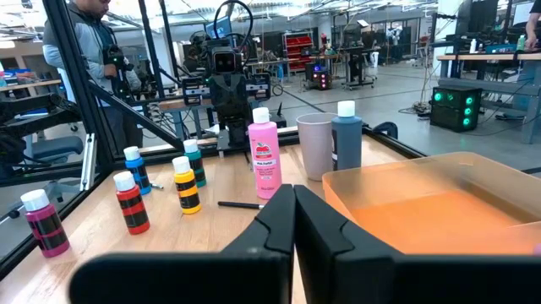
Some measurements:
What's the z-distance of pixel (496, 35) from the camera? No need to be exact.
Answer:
119in
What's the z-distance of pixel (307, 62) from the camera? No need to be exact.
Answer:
196in
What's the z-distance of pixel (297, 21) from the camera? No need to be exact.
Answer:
186in
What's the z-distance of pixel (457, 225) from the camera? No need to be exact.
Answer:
15in
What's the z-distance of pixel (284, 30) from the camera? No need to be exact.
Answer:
187in
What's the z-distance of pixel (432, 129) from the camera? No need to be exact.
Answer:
132in
